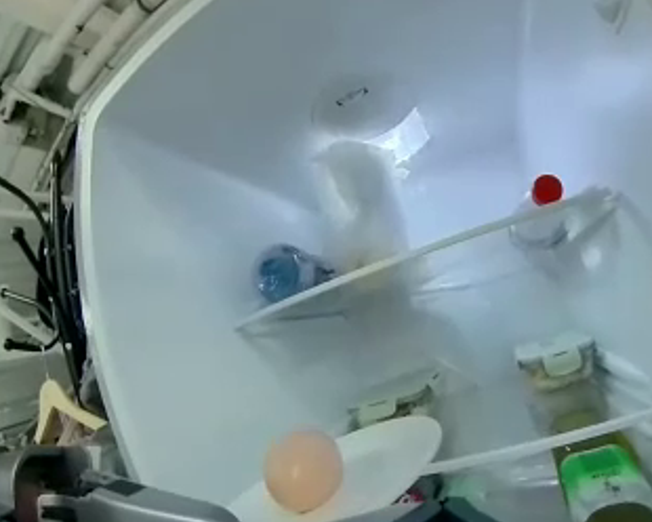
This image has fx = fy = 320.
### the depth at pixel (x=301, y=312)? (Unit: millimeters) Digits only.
469

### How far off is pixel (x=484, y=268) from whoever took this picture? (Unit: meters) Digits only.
0.494

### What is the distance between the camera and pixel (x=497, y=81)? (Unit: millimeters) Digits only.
357

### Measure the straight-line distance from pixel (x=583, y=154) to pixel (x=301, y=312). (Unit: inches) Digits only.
15.6

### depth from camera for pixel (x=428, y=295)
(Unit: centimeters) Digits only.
53.6

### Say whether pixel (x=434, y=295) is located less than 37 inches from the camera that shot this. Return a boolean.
True

